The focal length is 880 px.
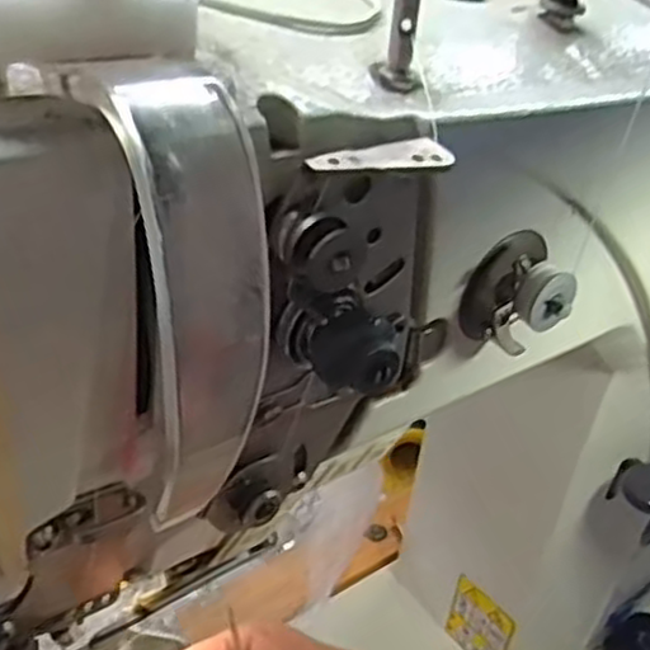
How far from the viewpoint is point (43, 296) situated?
195mm

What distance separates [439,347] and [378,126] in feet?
0.266

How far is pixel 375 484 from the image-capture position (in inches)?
26.64

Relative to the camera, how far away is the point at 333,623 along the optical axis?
1.853 feet

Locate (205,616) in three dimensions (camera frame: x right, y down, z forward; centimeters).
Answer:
(-7.6, 19.0, 58.0)

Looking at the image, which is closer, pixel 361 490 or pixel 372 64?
pixel 372 64

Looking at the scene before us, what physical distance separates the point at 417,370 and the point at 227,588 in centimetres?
36.0

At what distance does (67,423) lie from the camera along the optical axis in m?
0.213

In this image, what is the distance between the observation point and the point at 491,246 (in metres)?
0.270

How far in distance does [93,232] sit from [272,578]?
45.4 centimetres

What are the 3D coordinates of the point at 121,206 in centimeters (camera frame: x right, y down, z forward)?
(-4.2, -2.5, 19.7)

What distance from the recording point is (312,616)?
1.860ft

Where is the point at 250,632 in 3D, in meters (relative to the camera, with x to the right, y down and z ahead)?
(-0.028, 0.118, 0.337)

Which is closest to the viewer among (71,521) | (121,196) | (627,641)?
(121,196)

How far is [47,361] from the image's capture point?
0.201 m

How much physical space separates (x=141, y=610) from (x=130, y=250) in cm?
15.1

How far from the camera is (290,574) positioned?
2.003ft

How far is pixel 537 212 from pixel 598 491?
23.9 cm

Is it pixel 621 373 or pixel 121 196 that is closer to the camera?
pixel 121 196

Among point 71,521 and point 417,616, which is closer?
point 71,521

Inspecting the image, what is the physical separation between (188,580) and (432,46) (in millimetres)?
193

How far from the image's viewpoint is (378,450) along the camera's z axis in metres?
0.316

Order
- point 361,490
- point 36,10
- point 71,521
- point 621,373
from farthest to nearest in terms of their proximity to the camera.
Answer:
point 361,490 > point 621,373 > point 71,521 > point 36,10
